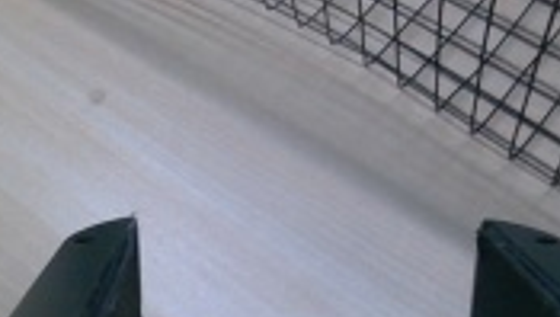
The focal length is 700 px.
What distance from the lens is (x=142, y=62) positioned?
233 millimetres

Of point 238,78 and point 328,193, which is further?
point 238,78

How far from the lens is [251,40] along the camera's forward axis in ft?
0.758

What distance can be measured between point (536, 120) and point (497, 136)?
1.2 cm

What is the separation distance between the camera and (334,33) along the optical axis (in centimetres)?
22.7

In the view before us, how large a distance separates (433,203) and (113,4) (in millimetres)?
135

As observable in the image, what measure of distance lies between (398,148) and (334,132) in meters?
0.019

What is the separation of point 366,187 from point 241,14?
80 mm

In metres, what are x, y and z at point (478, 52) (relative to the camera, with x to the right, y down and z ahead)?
(0.059, -0.031, 0.215)

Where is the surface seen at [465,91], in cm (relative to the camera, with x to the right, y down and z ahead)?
(5.4, -1.9, 20.8)

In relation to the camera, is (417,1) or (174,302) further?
(417,1)

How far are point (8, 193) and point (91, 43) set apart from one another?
6.2 centimetres

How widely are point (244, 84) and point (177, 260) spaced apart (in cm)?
6.3

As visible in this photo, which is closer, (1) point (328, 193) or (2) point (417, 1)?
(1) point (328, 193)

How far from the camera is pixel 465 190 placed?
0.190 meters

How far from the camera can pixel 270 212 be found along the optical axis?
0.194 metres

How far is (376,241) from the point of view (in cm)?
18.5

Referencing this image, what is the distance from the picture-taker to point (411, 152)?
19.9 centimetres

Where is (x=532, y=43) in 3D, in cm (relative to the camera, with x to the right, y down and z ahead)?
(7.4, -3.3, 21.2)

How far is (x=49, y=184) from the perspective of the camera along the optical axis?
0.690 ft

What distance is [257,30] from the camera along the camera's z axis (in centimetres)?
23.3
